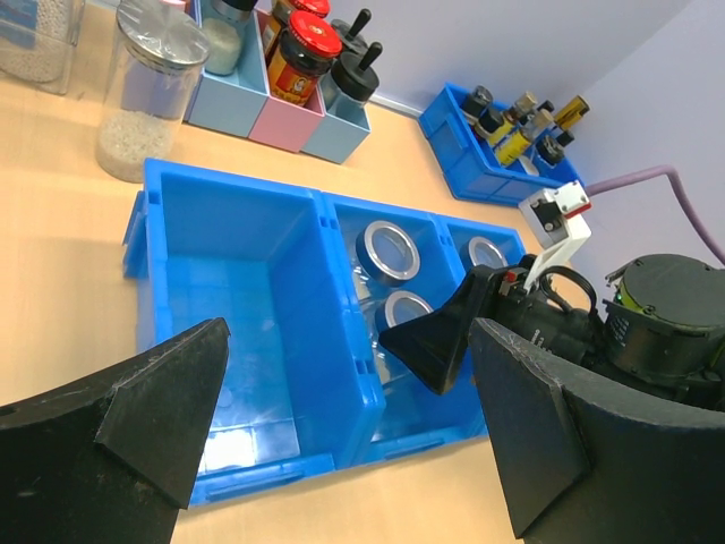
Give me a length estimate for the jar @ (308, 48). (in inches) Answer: Best guess, 3.9 in.
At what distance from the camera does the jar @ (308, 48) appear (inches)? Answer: About 19.1 in.
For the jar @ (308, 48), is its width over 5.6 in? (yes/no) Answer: no
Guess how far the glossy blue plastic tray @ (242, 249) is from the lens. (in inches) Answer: Approximately 17.3 in.
